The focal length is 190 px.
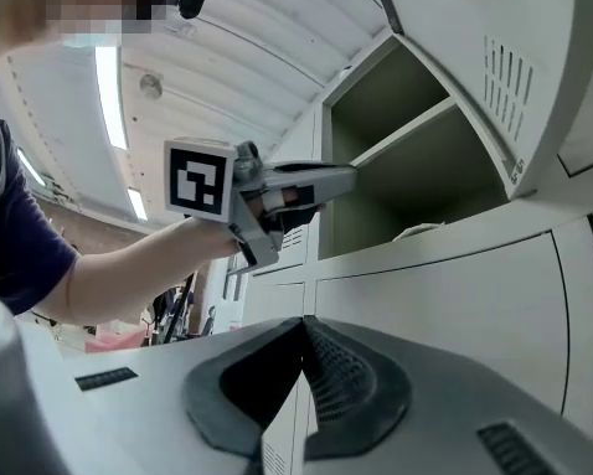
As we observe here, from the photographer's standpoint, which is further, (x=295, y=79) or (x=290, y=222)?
(x=295, y=79)

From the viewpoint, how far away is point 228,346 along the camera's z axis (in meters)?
0.069

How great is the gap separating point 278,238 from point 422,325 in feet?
0.557

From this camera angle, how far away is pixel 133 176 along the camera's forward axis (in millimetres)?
2541

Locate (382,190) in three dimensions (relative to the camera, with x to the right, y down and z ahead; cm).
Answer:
(20.4, -11.0, 41.0)

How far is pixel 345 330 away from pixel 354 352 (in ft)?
0.085

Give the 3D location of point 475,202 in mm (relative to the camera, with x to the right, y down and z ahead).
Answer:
(486, -87, 382)

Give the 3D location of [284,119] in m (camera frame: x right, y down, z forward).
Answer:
(-0.122, -1.134, 1.612)

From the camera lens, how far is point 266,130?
174.8cm

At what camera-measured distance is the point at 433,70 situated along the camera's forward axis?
0.514 ft

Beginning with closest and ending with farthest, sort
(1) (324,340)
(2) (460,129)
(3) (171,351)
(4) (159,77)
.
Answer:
(3) (171,351) < (1) (324,340) < (2) (460,129) < (4) (159,77)

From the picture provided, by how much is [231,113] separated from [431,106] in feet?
5.798

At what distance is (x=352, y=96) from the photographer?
388 mm

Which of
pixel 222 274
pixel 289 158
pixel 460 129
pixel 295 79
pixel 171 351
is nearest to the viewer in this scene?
pixel 171 351

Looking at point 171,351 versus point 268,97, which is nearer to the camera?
point 171,351

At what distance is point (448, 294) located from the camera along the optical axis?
0.123 meters

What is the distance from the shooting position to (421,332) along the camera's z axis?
134mm

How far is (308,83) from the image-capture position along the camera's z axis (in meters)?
1.245

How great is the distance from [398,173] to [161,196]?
3892 mm

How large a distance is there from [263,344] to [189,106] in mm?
2149

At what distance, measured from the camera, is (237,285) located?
3.176 metres

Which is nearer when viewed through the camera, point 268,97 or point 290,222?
point 290,222

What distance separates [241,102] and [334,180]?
1.798 meters
